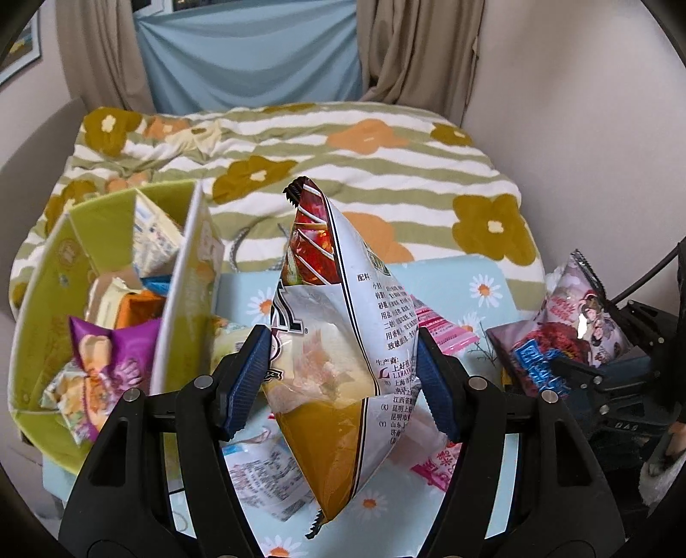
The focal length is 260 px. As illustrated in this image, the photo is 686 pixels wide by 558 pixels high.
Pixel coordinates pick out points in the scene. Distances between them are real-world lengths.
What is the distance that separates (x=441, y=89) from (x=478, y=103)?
20.8 centimetres

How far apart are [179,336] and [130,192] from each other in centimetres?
20.8

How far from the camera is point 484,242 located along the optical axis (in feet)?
1.994

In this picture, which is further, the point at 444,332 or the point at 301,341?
the point at 444,332

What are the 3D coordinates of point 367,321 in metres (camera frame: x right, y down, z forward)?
(0.010, 0.021, 0.095)

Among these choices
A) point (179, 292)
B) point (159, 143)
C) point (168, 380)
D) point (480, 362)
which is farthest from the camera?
point (159, 143)

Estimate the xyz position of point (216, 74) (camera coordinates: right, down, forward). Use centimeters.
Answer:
(-66.5, -100.8, 102.2)

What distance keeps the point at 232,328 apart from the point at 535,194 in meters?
1.052

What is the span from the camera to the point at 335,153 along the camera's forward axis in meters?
0.771

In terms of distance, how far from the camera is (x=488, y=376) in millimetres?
259

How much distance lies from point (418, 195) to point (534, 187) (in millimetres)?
532

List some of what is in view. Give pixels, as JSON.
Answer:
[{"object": "green box", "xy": [56, 275]}, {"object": "purple packet", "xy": [112, 361]}]

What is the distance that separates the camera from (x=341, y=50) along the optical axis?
1039mm

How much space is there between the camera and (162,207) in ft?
0.848

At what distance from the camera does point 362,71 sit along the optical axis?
44.15 inches

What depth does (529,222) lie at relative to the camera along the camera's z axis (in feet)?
2.742

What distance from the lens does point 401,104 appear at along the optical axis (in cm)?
113.0

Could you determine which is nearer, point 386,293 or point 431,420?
point 386,293
